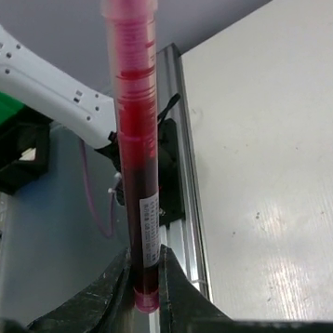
Euclidean distance to the red pen at (137, 147) from fingertips ... 0.069m
